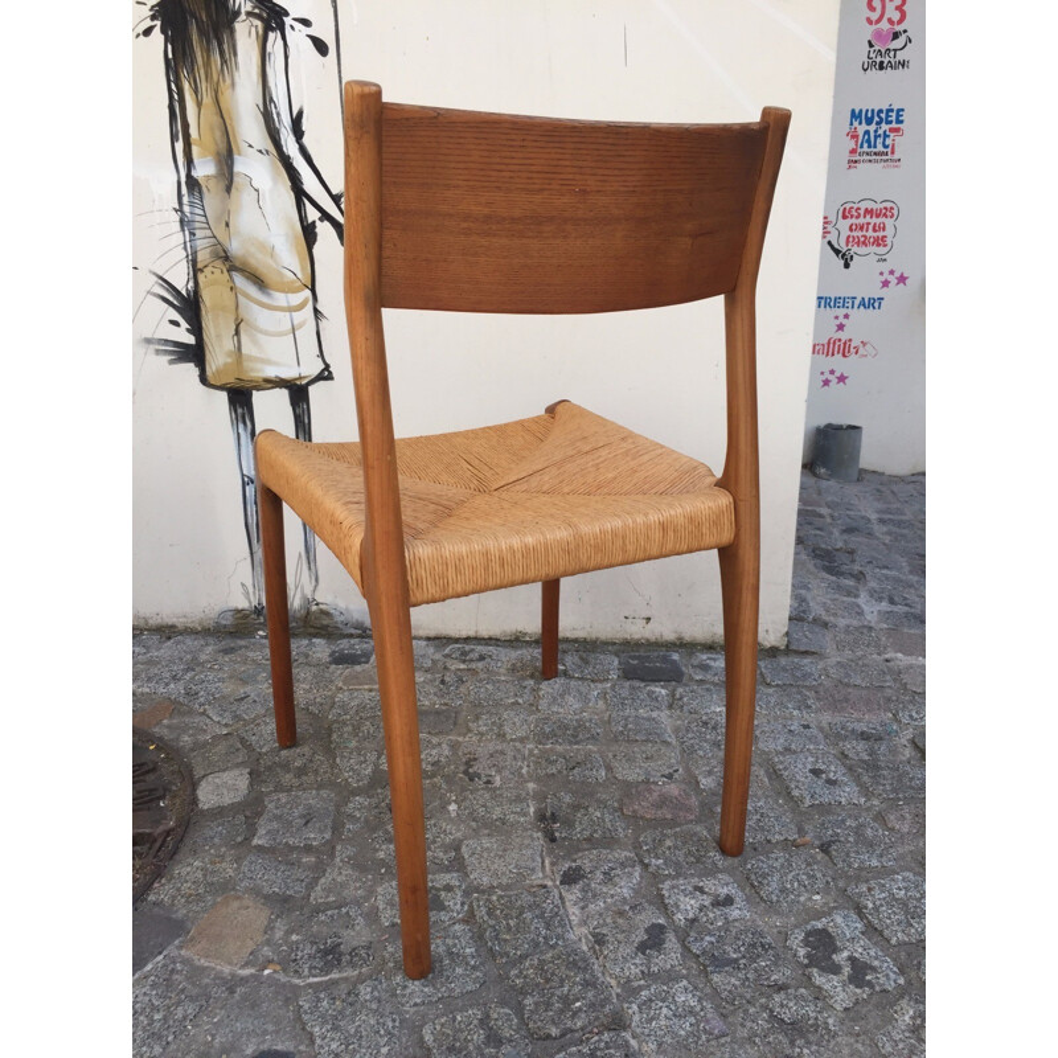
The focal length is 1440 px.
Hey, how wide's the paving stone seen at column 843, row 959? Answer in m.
Around 0.07 m across.
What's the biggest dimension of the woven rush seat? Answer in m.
Somewhere around 0.47 m.
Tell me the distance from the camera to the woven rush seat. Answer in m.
It's roughly 1.48 m from the lens.
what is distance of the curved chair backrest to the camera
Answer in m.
The camera is 1.22 m from the curved chair backrest.
